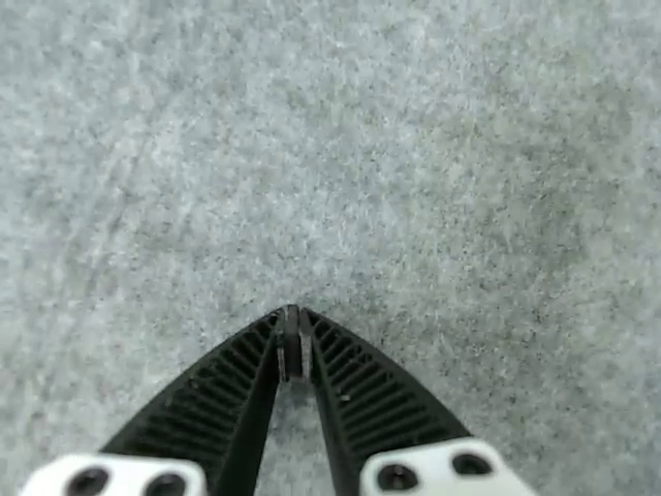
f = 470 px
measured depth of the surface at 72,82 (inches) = 4.9
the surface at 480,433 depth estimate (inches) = 5.1
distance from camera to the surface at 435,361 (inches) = 5.1
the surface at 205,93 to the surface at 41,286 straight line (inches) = 2.6
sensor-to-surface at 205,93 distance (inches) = 5.0
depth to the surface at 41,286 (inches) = 4.9
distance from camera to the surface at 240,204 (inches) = 5.0
